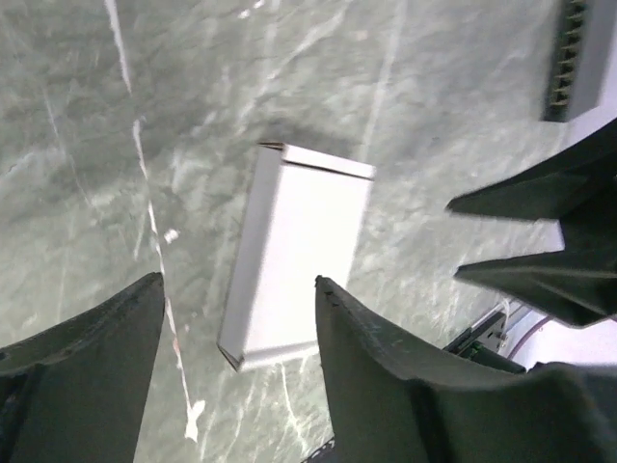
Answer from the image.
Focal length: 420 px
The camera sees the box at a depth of 244 mm.
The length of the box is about 135 mm.
